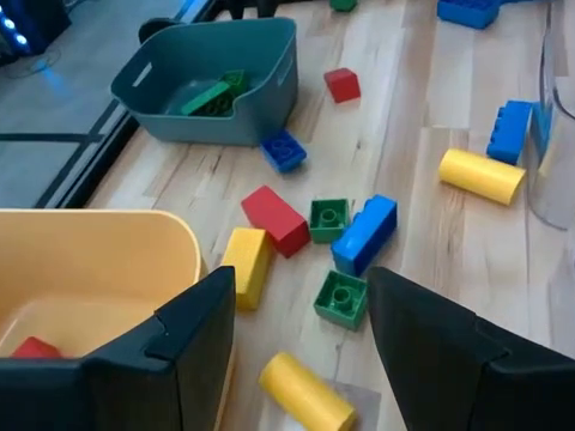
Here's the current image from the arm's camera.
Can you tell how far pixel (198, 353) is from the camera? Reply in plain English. Looking through the camera, pixel (198, 353) is about 0.069 metres away.
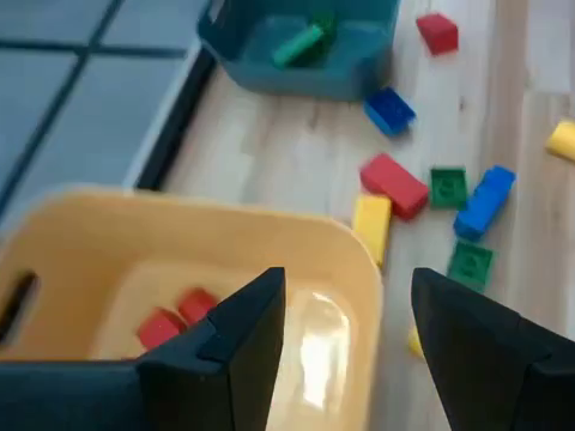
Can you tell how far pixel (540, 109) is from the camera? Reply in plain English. Looking through the camera, pixel (540, 109) is about 0.373 metres away.
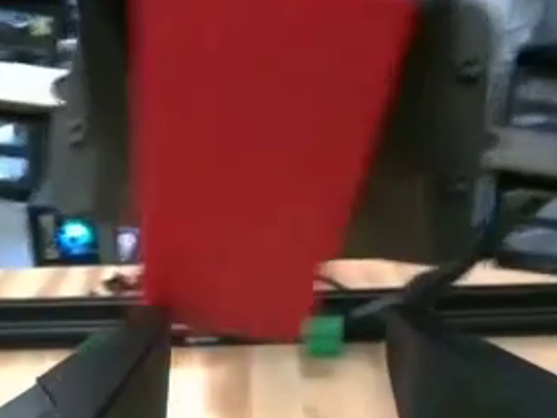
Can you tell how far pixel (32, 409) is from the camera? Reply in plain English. Looking through the camera, pixel (32, 409) is about 0.066 metres away.
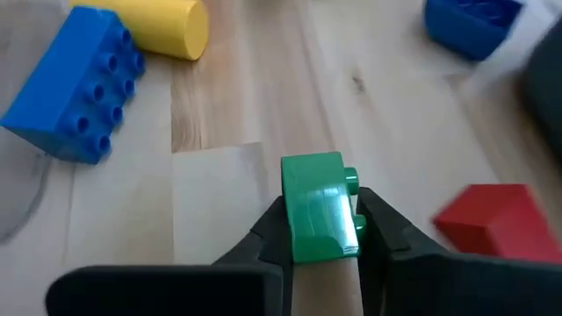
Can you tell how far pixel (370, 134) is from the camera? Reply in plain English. Looking through the camera, pixel (370, 134) is about 0.143 metres away.
